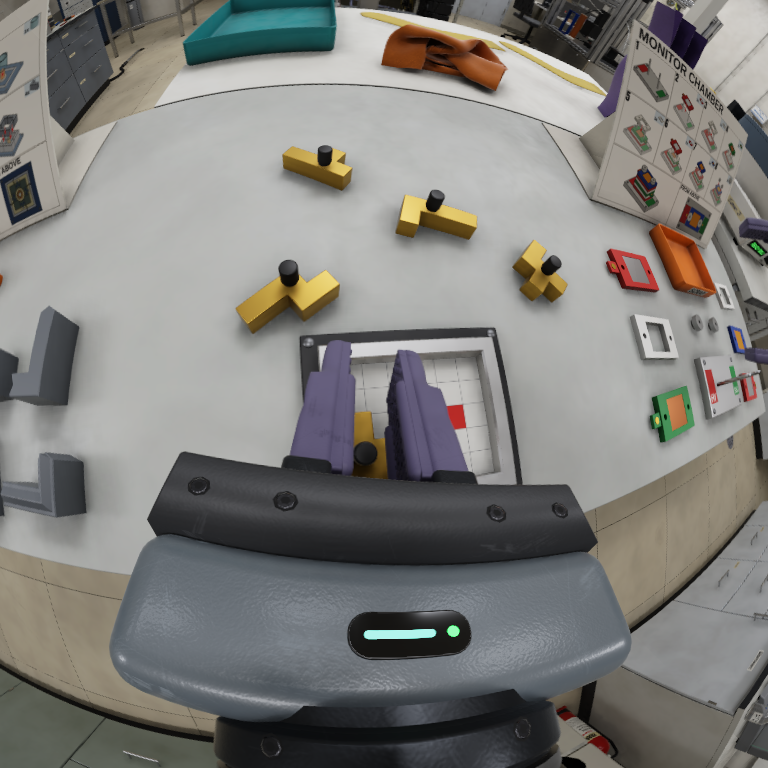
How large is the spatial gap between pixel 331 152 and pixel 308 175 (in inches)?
1.53

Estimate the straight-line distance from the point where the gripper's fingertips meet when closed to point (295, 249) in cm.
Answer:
16.5

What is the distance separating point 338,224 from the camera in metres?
0.27

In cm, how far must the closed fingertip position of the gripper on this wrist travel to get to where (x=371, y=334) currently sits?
9.5

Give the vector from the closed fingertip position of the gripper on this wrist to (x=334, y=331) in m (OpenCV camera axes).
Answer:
(-0.031, -0.034, 0.094)

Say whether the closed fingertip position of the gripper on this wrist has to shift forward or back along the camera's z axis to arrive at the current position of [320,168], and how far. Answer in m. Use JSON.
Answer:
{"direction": "forward", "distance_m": 0.109}

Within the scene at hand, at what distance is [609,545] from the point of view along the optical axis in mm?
1148

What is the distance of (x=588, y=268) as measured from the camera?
319 mm

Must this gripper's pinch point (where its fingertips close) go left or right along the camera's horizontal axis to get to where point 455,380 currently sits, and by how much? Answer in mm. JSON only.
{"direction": "right", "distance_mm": 60}

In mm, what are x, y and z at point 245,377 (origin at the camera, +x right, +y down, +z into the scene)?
(-101, -5, 227)

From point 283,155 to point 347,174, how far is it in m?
0.07

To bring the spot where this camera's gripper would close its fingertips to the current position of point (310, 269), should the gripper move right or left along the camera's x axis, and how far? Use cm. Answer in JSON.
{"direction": "left", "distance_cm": 5.4}

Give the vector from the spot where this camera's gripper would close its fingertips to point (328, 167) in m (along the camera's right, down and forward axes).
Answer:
(-0.046, -0.198, 0.110)

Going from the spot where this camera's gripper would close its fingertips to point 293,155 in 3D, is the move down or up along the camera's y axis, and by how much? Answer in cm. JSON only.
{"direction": "up", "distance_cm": 21.6}

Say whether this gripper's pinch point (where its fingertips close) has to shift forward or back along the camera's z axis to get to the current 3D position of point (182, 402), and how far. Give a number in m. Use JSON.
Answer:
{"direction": "forward", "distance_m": 0.061}

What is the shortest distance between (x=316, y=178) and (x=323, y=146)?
1.42 inches

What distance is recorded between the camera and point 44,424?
182 mm

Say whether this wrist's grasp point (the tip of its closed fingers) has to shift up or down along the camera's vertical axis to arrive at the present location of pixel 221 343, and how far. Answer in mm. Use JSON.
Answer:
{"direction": "up", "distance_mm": 25}

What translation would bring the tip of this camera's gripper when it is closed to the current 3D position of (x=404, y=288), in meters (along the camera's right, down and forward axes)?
(0.024, -0.073, 0.113)

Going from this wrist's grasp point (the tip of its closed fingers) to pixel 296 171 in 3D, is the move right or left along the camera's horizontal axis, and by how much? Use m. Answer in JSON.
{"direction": "left", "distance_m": 0.081}
